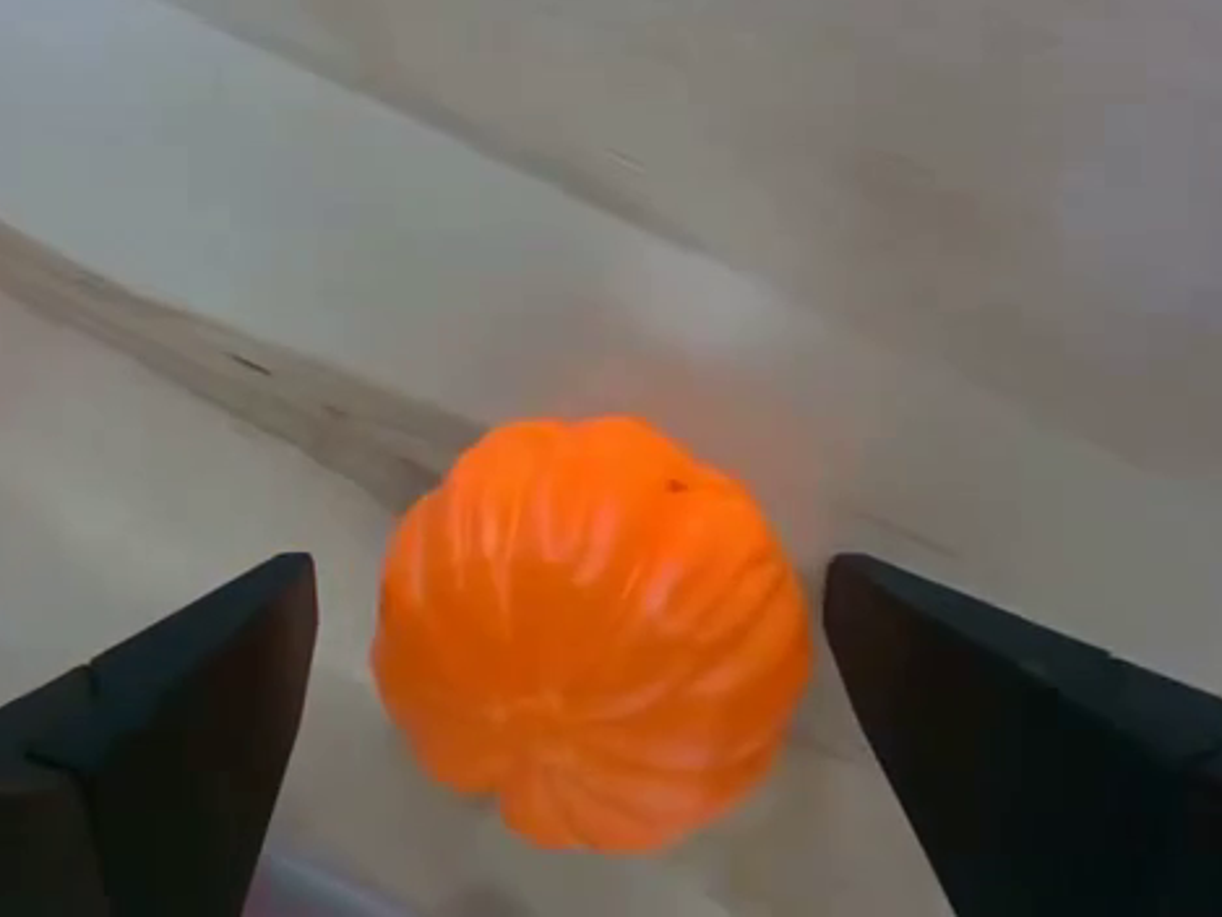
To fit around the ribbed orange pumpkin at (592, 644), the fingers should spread 0.05 m.
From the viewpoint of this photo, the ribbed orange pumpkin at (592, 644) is 0.09 m away.
